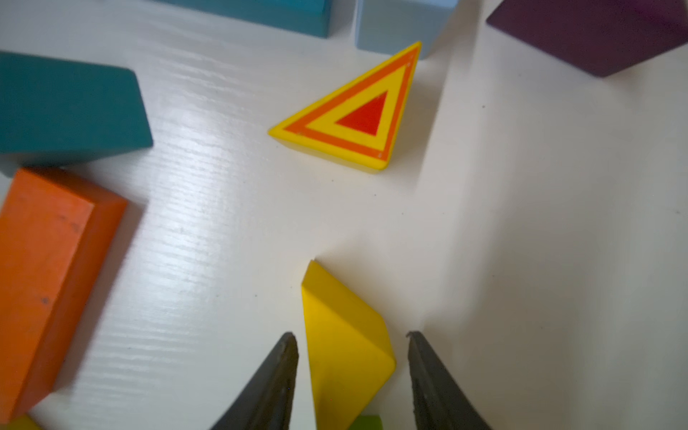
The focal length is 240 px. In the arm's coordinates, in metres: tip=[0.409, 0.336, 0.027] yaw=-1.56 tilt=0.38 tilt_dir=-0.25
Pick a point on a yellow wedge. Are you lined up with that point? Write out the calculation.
Yellow wedge: pixel (335, 309)
Where the gripper would land: (350, 348)
Error right in the image ≈ -0.007 m
Error up in the image ≈ 0.019 m
Image right, in the arm's axes = (cos(yaw), sin(yaw)) = (cos(-1.56), sin(-1.56)) = (0.011, -1.000)
Image up, in the arm's axes = (-sin(yaw), cos(yaw)) = (1.000, 0.011)
Move = error right × image right + error up × image up = -0.007 × (0.011, -1.000) + 0.019 × (1.000, 0.011) = (0.019, 0.007) m
Goal = tip + move = (0.409, 0.336) + (0.019, 0.007) = (0.428, 0.343) m
Distance to move = √(0.019² + 0.007²) = 0.02025 m
Lined up (within 0.02 m)? 0.02025 ≥ 0.02, so no
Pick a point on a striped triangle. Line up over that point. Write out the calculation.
Striped triangle: pixel (357, 123)
Where the gripper would land: (350, 348)
Error right in the image ≈ 0.001 m
Error up in the image ≈ 0.078 m
Image right, in the arm's axes = (cos(yaw), sin(yaw)) = (cos(-1.56), sin(-1.56)) = (0.011, -1.000)
Image up, in the arm's axes = (-sin(yaw), cos(yaw)) = (1.000, 0.011)
Move = error right × image right + error up × image up = 0.001 × (0.011, -1.000) + 0.078 × (1.000, 0.011) = (0.078, 0.000) m
Goal = tip + move = (0.409, 0.336) + (0.078, 0.000) = (0.487, 0.336) m
Distance to move = √(0.078² + 0.000²) = 0.078 m
Lined up before moving (within 0.02 m)? 0.078 ≥ 0.02, so no
